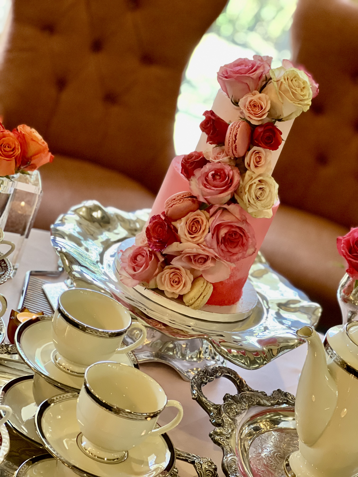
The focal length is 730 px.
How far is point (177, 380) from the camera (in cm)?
103.7
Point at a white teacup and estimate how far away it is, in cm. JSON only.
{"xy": [119, 410], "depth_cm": 73.4}
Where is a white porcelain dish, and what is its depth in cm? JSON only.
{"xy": [45, 353], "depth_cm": 83.9}
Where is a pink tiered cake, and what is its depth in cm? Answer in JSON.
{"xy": [221, 190], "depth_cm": 97.0}
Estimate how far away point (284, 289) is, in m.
1.284
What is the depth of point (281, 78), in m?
0.972
